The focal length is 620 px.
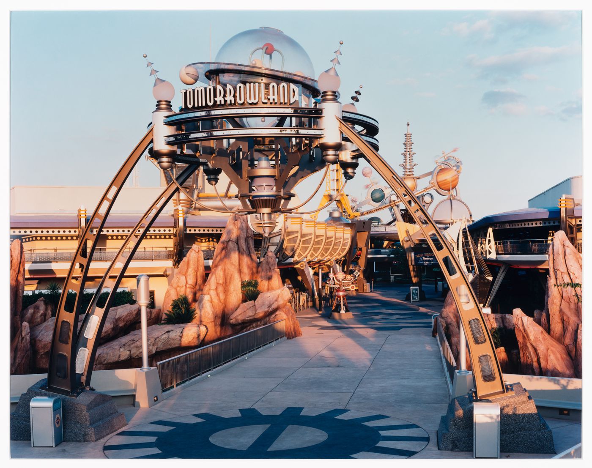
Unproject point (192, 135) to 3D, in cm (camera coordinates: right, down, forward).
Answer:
(-225, -213, 1348)

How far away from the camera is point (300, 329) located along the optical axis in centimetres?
3159

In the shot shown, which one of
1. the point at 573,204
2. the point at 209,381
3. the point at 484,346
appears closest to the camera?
the point at 484,346

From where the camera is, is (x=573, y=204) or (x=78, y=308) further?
(x=573, y=204)

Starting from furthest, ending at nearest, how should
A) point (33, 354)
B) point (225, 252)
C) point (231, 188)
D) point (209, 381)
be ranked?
1. point (231, 188)
2. point (225, 252)
3. point (33, 354)
4. point (209, 381)

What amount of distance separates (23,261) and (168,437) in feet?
61.0

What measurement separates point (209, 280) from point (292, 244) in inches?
712

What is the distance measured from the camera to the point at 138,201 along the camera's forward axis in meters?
62.1

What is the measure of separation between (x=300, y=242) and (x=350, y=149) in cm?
3678

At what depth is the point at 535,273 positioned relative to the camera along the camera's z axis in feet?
181

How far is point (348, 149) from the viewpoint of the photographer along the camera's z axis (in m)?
16.2

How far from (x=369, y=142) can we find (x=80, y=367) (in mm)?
8665

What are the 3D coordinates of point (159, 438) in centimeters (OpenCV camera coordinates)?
(-294, 439, 1334)

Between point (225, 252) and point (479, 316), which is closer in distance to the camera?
point (479, 316)

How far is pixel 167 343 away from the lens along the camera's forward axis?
97.5 feet

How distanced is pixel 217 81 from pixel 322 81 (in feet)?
8.81

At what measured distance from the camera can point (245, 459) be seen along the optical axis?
11.6 metres

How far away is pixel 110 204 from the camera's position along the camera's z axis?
47.6 ft

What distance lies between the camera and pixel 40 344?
93.7 feet

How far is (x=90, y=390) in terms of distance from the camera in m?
14.2

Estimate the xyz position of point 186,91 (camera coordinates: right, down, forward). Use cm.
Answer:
(-242, -316, 1377)

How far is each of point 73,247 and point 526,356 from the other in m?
37.5

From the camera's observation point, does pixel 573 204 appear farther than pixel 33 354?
Yes
